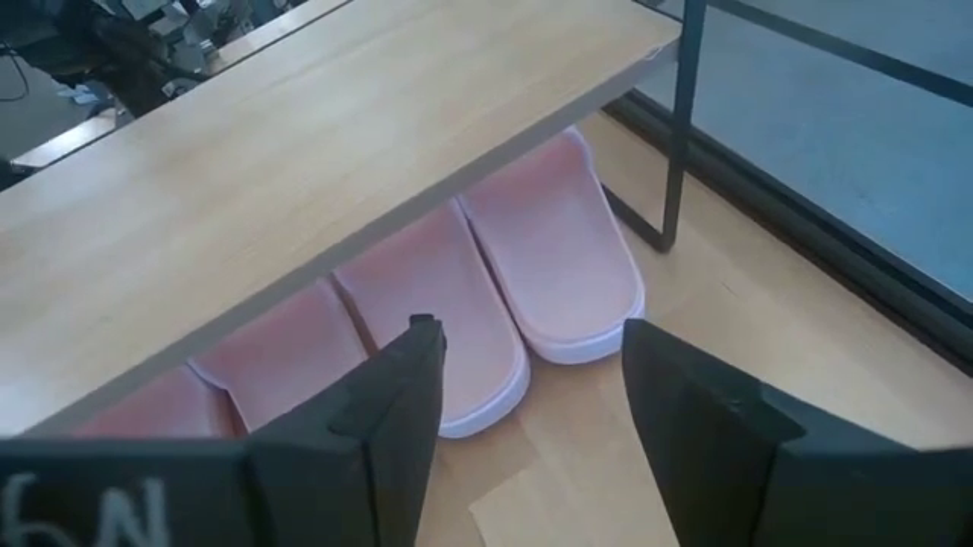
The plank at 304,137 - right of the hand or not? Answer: no
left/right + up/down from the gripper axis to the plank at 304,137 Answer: left: 101 mm; up: 33 mm
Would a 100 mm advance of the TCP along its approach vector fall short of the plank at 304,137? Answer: yes
